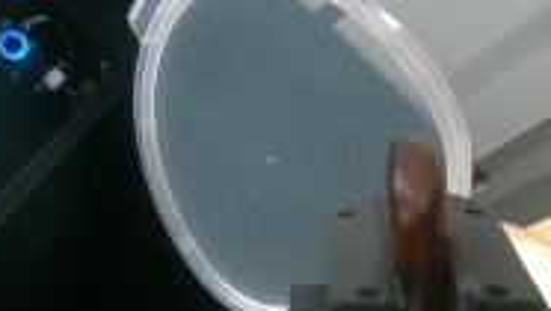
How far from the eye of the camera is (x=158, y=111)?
0.928ft

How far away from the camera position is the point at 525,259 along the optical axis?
17.6 centimetres

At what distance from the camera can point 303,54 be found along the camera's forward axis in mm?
214

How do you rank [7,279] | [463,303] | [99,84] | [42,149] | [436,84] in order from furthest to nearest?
1. [99,84]
2. [42,149]
3. [7,279]
4. [436,84]
5. [463,303]

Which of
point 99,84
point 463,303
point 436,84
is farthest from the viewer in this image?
point 99,84

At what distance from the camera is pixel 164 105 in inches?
11.00

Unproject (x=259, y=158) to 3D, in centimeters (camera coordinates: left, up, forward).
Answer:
(0.5, -0.2, 25.6)

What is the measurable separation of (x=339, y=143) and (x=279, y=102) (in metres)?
0.03

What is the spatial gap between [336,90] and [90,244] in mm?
1188

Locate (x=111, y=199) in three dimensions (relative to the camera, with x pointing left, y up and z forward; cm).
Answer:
(33.5, -9.5, 137.7)

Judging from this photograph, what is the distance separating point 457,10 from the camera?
174.8cm

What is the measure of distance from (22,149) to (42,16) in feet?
1.04

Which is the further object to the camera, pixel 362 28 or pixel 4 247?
pixel 4 247

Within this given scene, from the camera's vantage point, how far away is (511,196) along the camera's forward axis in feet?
6.04

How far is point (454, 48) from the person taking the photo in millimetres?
1829

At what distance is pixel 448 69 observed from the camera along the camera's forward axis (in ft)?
6.18

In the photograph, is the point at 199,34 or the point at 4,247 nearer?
the point at 199,34

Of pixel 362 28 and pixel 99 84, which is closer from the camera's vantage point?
pixel 362 28

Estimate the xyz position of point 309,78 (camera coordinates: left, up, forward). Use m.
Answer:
(-0.012, 0.025, 0.217)

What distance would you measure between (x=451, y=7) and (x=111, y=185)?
1.01 meters

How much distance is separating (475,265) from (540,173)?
1875 mm

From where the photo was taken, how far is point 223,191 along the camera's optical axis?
279mm

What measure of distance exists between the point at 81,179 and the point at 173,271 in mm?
265
